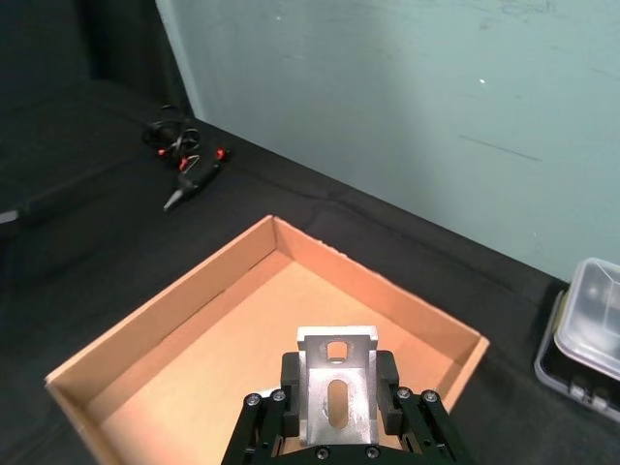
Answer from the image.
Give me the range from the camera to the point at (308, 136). 85.5 cm
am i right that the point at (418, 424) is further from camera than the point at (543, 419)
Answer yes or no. No
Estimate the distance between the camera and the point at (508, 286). 32.9 cm
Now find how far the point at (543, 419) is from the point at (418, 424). 18.4 cm
